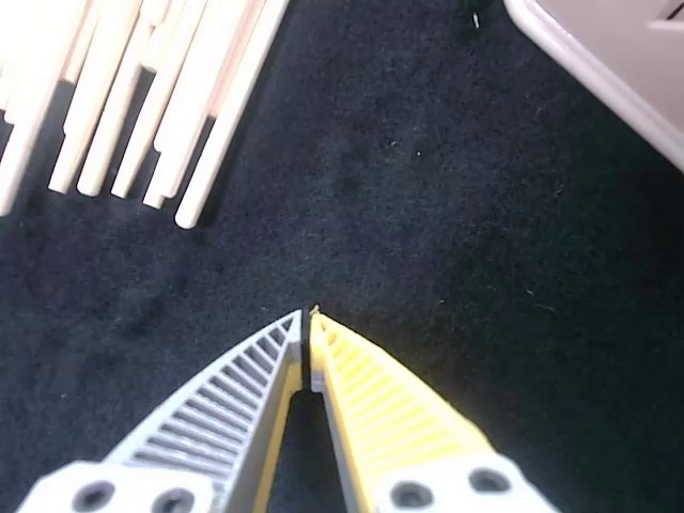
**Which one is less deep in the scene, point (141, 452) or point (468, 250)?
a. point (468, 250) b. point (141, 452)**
b. point (141, 452)

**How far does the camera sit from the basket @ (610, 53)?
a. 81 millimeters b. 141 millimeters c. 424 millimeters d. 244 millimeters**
b. 141 millimeters

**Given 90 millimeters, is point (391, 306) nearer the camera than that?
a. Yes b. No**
b. No

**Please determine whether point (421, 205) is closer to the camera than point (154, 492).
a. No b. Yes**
a. No

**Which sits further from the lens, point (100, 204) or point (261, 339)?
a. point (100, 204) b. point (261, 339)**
a. point (100, 204)

